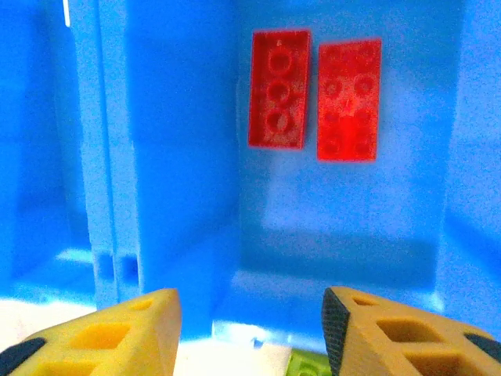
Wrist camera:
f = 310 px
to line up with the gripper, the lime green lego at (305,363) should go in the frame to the left.
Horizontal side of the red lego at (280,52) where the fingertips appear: left
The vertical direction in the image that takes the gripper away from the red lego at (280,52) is down.
